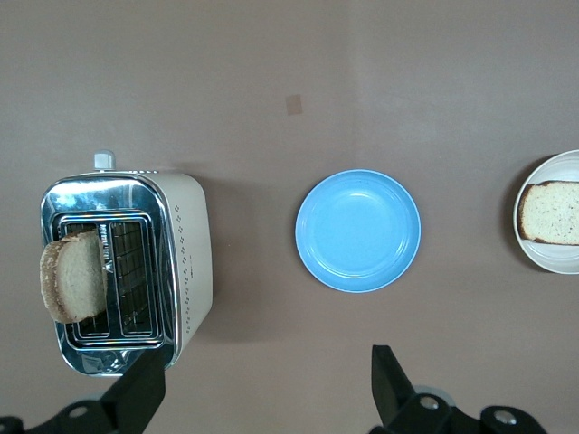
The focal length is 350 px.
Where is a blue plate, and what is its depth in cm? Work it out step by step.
Position in the image: (358, 231)
Opposite edges: (313, 275), (402, 186)
Span in pixels = √((402 - 313)² + (275 - 186)²) = 126 px
True span ≈ 20.0 cm
Depth = focal length × true span / span in pixels = 350 × 20.0 / 126 = 55.6 cm
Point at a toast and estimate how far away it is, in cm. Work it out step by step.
Position in the image: (75, 277)
Opposite edges: (65, 236), (80, 321)
Span in pixels = √((80 - 65)² + (321 - 236)²) = 86 px
True span ≈ 9.8 cm
Depth = focal length × true span / span in pixels = 350 × 9.8 / 86 = 39.9 cm
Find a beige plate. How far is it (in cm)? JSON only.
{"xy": [547, 258], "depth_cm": 56.8}
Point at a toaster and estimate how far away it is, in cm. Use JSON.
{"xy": [127, 271], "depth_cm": 42.6}
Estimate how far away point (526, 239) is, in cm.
56.1
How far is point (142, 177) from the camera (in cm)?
39.8
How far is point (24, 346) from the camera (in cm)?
61.7
